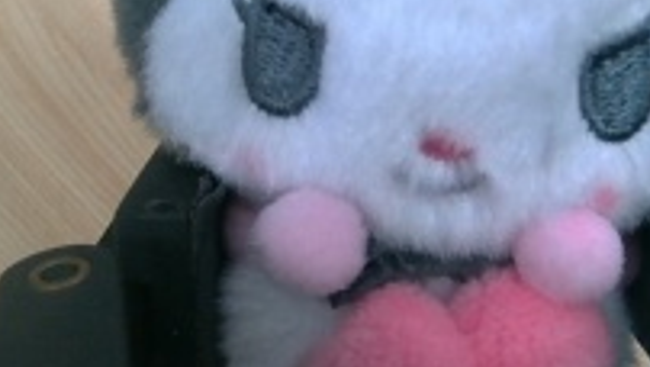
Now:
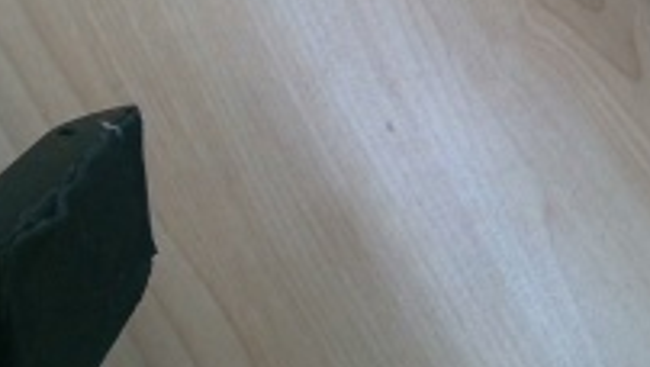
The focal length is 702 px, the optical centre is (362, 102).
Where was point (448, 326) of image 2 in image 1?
hidden
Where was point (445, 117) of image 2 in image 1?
[99, 122]
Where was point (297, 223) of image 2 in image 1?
[0, 224]
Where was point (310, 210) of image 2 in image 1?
[8, 213]
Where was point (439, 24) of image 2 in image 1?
[81, 53]
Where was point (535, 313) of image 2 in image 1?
hidden
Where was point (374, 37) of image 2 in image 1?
[32, 74]
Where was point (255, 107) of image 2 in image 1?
out of view
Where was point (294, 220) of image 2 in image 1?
out of view
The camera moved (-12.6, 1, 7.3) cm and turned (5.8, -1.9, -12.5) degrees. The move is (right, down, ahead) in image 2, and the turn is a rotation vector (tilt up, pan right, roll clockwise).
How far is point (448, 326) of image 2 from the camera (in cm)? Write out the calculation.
In image 1: hidden, so can't triangulate
Estimated depth ≈ 20.5 cm
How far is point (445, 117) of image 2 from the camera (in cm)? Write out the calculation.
In image 1: (99, 122)
Lens distortion: small
Without the rotation = (99, 122) rotated by (-5.8, 1.9, 12.5) degrees = (118, 138)
Shift in x = 118 - 445 = -327 px
Pixels from centre = 118 - 362 = -244 px
Depth = (focal length × move right - pixels from centre × move ahead) / shift = (702 × (-12.6) - (-244) × 7.3) / (-327) = (-8845.2 - (-1781.2)) / (-327) = -7064 / (-327) = 21.6 cm
